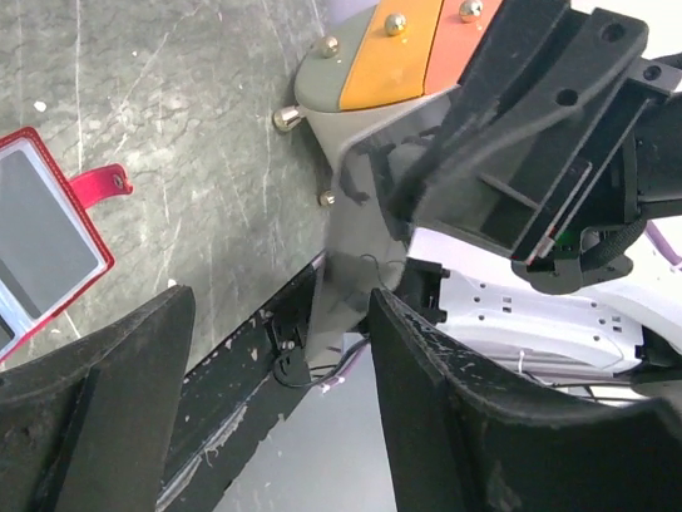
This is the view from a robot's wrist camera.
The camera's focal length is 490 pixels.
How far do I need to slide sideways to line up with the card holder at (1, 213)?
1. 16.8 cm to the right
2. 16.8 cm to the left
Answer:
2.
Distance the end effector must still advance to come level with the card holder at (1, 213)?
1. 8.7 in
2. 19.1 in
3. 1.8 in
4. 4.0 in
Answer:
4.
